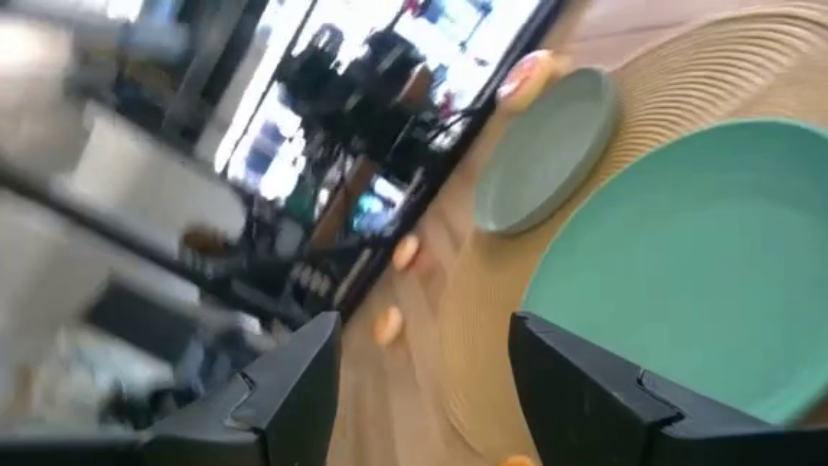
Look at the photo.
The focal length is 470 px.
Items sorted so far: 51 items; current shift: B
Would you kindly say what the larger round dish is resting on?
A tan woven placemat.
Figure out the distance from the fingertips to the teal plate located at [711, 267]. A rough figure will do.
21 cm
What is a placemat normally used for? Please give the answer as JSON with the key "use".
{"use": "protecting the table under dishes"}
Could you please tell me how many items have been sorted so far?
51 items
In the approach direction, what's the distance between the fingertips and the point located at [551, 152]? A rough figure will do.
37 cm
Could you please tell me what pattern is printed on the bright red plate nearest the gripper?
That plate is plain green, not red.
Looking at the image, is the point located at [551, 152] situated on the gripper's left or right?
Right
